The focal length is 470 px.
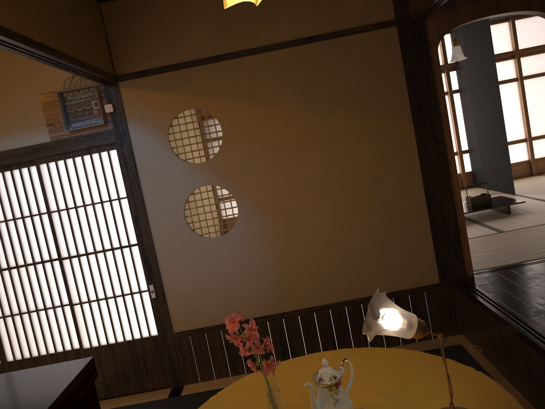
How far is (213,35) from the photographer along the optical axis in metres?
3.54

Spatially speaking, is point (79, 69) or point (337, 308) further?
point (337, 308)

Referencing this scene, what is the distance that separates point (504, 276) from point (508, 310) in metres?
0.65

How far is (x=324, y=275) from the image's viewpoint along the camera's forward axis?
3.71 m

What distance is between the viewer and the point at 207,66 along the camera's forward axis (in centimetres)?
357

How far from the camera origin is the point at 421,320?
1.56 metres

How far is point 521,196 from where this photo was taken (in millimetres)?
6379

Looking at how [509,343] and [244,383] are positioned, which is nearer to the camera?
[244,383]

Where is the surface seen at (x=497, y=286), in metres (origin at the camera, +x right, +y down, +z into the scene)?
(1.63, 0.69, 3.41)

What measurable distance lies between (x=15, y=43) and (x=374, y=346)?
3.19 metres

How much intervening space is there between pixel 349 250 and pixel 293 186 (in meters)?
0.67

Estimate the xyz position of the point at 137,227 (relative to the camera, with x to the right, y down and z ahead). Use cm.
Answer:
(-105, 29, 368)

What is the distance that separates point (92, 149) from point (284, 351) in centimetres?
219

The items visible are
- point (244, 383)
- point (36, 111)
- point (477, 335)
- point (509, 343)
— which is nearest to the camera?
point (244, 383)

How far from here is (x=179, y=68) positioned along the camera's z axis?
3561mm

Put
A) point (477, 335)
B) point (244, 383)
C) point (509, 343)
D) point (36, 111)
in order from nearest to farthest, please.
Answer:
point (244, 383)
point (509, 343)
point (477, 335)
point (36, 111)

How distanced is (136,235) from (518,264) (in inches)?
120

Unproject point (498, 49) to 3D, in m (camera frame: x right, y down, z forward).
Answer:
(5.65, -3.54, 11.80)

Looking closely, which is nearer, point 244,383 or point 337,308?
point 244,383

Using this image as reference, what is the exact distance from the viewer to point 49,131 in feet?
11.9

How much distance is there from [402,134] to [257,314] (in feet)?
5.91

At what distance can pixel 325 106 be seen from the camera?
3587mm

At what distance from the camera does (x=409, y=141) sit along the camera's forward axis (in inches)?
142
